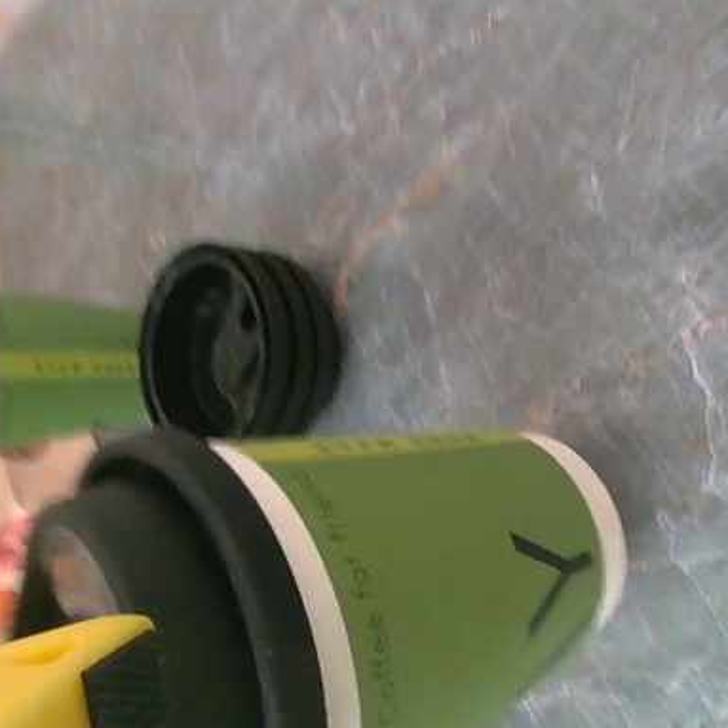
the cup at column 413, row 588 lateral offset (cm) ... 1.2 to the left
